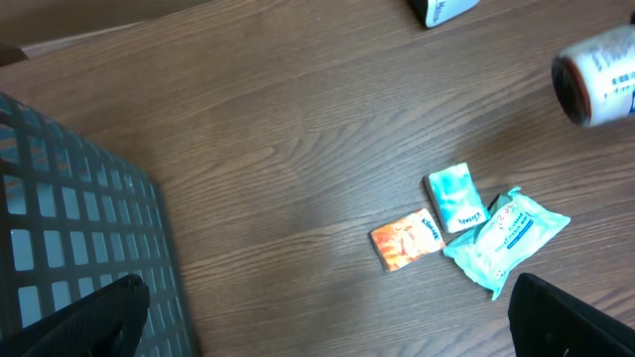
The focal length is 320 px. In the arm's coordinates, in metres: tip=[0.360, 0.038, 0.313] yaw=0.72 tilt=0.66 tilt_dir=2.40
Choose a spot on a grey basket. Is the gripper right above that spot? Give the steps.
Grey basket: pixel (84, 229)
Where the gripper would land: (338, 255)
Error right in the picture ≈ -0.198 m
Error up in the picture ≈ 0.022 m
Picture right, in the arm's axes = (cos(yaw), sin(yaw)) = (cos(0.72), sin(0.72)) = (0.752, 0.659)
Picture up, in the arm's axes = (-sin(yaw), cos(yaw)) = (-0.659, 0.752)
Move = error right × picture right + error up × picture up = -0.198 × (0.752, 0.659) + 0.022 × (-0.659, 0.752) = (-0.163, -0.114) m
Target = tip + move = (0.360, 0.038) + (-0.163, -0.114) = (0.197, -0.076) m
Length of the move = √((-0.163)² + (-0.114)²) = 0.199 m
Lined up (within 0.02 m)? 0.199 ≥ 0.02, so no
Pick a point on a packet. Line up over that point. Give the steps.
Packet: pixel (499, 243)
Where the gripper would land: (338, 255)
Error right in the picture ≈ 0.184 m
Error up in the picture ≈ 0.016 m
Picture right, in the arm's axes = (cos(yaw), sin(yaw)) = (cos(0.72), sin(0.72)) = (0.752, 0.659)
Picture up, in the arm's axes = (-sin(yaw), cos(yaw)) = (-0.659, 0.752)
Move = error right × picture right + error up × picture up = 0.184 × (0.752, 0.659) + 0.016 × (-0.659, 0.752) = (0.128, 0.133) m
Target = tip + move = (0.360, 0.038) + (0.128, 0.133) = (0.488, 0.171) m
Length of the move = √(0.128² + 0.133²) = 0.185 m
Lined up before the move (within 0.02 m)? 0.185 ≥ 0.02, so no
